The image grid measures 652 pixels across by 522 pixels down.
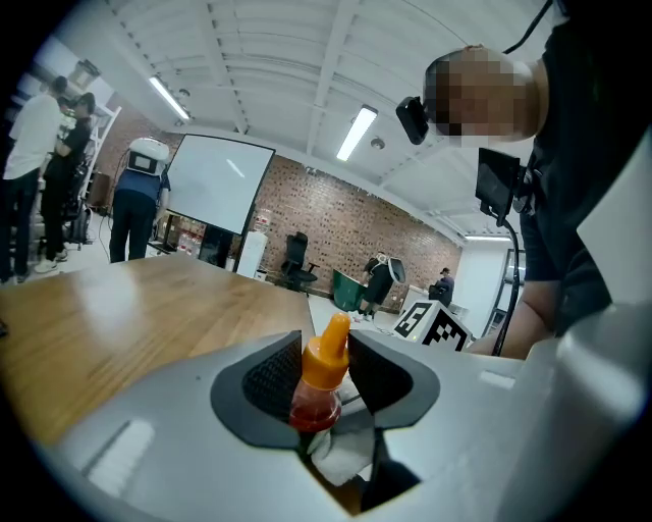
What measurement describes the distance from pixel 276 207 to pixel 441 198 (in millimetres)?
3737

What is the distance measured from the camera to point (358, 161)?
300.7 cm

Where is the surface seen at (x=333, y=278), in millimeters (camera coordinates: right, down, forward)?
(162, 457, 3238)

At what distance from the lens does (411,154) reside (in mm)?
2105

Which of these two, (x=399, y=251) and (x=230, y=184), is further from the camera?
(x=399, y=251)

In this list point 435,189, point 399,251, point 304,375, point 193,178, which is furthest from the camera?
point 399,251

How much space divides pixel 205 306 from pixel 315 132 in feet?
9.607

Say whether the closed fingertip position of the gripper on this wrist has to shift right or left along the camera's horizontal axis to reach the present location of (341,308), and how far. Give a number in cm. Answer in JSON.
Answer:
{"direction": "right", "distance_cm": 30.6}

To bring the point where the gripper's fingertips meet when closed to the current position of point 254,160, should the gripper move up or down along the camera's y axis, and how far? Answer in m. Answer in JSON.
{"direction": "up", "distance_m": 1.007}

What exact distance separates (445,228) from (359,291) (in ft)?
11.168

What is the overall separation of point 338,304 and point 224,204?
257.6 centimetres

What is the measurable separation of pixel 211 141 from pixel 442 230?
5313 mm

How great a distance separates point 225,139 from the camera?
120.2 centimetres

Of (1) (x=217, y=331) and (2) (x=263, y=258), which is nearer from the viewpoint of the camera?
(1) (x=217, y=331)

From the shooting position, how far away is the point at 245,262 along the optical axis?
2512 mm

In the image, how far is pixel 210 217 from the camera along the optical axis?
4.151 ft

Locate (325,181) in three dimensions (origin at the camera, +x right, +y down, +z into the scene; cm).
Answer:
(-1.1, -161.0, 308.8)

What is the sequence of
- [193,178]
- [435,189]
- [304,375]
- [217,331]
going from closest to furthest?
1. [304,375]
2. [217,331]
3. [193,178]
4. [435,189]

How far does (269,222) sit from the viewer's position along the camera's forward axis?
266.9 cm

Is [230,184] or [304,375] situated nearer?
[304,375]

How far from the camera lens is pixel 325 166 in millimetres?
3047

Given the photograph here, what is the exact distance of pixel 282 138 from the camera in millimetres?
2785

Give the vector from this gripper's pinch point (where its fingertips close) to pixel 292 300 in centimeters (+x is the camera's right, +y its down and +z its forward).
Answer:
(-13.1, 10.6, 44.1)

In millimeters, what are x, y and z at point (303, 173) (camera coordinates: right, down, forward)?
(-480, -1751, 2971)

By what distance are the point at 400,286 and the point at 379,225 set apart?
63.59 inches

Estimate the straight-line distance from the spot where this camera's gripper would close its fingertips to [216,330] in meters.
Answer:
0.272

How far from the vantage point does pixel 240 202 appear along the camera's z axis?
51.49 inches
